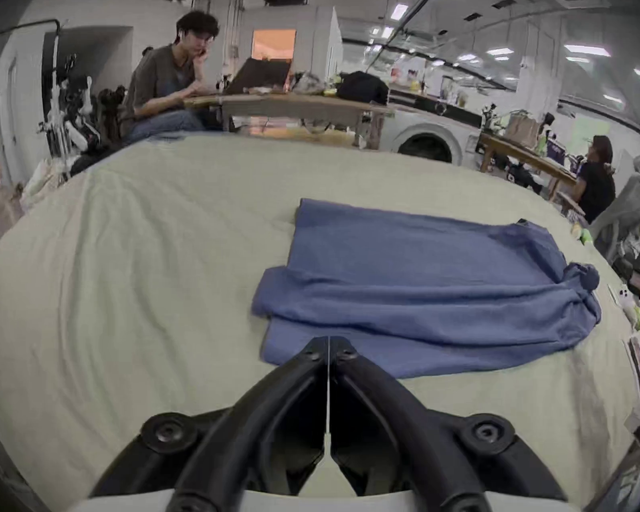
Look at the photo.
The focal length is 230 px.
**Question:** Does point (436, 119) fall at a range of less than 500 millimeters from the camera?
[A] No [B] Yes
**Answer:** A

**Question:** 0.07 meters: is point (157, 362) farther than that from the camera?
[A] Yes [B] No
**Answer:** A

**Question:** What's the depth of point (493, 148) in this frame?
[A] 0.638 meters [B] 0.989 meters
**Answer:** B

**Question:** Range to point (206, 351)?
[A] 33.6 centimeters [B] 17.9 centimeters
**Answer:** B

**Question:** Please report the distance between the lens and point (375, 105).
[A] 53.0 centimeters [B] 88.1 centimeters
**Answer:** B

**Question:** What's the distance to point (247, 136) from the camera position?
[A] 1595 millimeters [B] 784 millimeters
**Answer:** B

